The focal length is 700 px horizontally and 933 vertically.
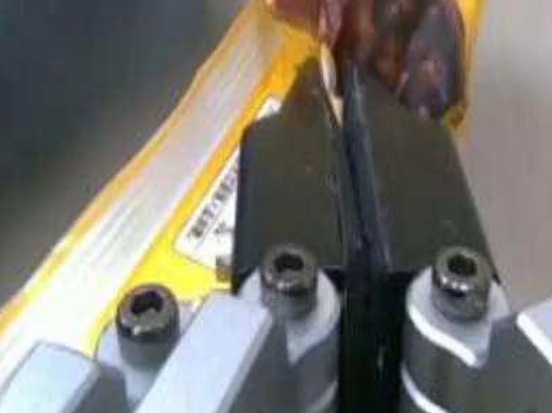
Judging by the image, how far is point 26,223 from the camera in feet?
1.839

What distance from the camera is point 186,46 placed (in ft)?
2.499

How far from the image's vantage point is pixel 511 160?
0.547 metres

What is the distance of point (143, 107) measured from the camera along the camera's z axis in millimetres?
679

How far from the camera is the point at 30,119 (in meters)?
0.590

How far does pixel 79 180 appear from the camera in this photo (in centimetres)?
60.2
